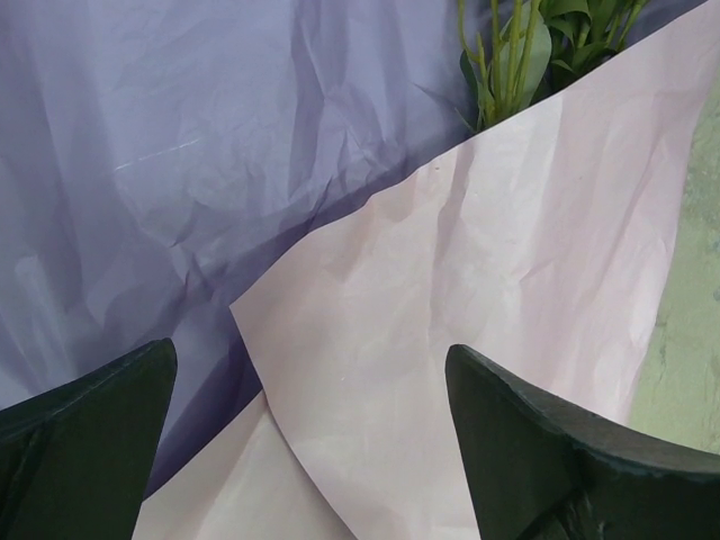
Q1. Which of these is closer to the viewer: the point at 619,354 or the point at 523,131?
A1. The point at 523,131

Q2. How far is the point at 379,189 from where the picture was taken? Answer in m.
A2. 0.253 m

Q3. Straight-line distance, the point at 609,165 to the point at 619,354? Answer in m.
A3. 0.115 m

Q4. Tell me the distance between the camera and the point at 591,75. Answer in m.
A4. 0.237 m

